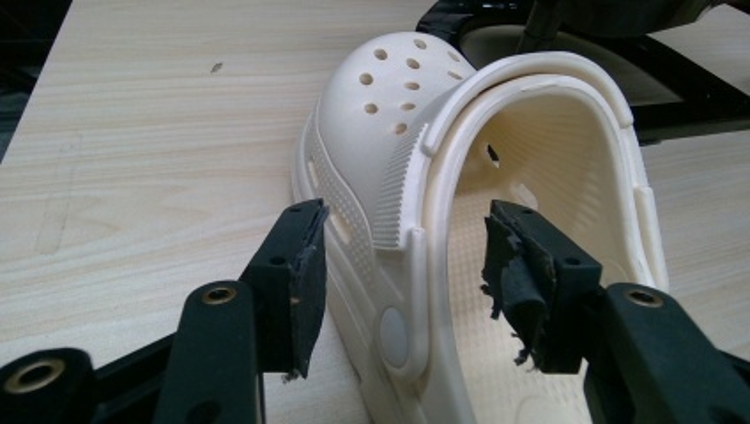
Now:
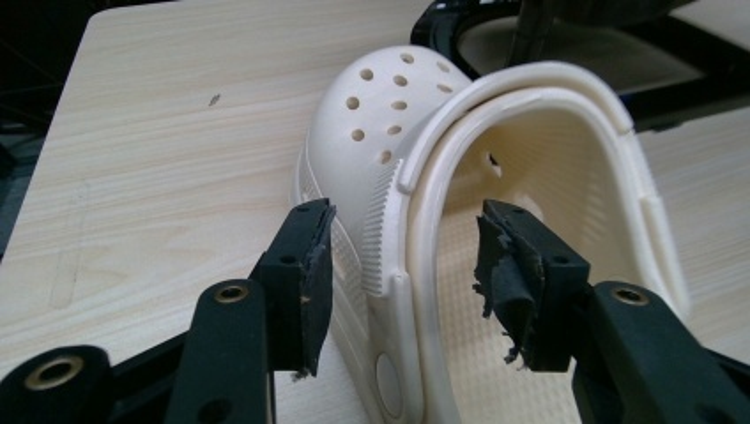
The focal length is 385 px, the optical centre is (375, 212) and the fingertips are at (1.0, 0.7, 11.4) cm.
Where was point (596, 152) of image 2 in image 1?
[598, 142]
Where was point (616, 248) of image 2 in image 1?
[608, 232]
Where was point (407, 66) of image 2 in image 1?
[420, 51]
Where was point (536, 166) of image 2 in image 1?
[536, 156]
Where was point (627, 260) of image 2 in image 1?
[617, 244]
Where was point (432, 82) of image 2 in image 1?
[443, 68]
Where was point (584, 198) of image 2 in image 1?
[581, 186]
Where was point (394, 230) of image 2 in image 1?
[415, 188]
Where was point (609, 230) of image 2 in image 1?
[602, 216]
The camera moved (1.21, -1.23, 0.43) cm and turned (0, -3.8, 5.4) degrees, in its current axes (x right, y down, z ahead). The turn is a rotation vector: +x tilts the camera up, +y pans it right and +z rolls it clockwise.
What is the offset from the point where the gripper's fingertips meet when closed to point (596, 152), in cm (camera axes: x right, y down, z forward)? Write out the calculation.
Same point in image 1: (598, 142)
Lens distortion: small
Without the rotation = (598, 142) rotated by (0, 3.8, -5.4) degrees = (625, 116)
Shift in y = 116 - 152 = -36 px
Pixels from centre = 116 - 212 = -96 px
Depth = (focal length × move down - pixels from centre × move ahead) / shift = (385 × (-1.23) - (-96) × 0.43) / (-36) = (-473.55 - (-41.28)) / (-36) = -432.27 / (-36) = 12.0 cm
Right of the camera = (x - centre x) × depth / focal length = (596 - 375) × 12.0 / 385 = 6.9 cm
Down from the camera = (y - centre y) × depth / focal length = (152 - 212) × 12.0 / 385 = -1.9 cm
Offset = (right, down, depth) - fingertips = (6.9, -1.9, 12.0) - (1.0, 0.7, 11.4) = (5.9, -2.6, 0.6) cm
Between the fingers? no
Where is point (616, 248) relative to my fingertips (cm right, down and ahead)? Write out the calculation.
Same point in image 1: (608, 232)
Lens distortion: small
Without the rotation = (608, 232) rotated by (0, 3.8, -5.4) degrees = (645, 209)
Shift in y = 209 - 248 = -39 px
Pixels from centre = 209 - 212 = -3 px
Depth = (focal length × move down - pixels from centre × move ahead) / shift = (385 × (-1.23) - (-3) × 0.43) / (-39) = (-473.55 - (-1.29)) / (-39) = -472.26 / (-39) = 12.1 cm
Right of the camera = (x - centre x) × depth / focal length = (616 - 375) × 12.1 / 385 = 7.6 cm
Down from the camera = (y - centre y) × depth / focal length = (248 - 212) × 12.1 / 385 = 1.1 cm
Offset = (right, down, depth) - fingertips = (7.6, 1.1, 12.1) - (1.0, 0.7, 11.4) = (6.6, 0.4, 0.7) cm
Between the fingers? no
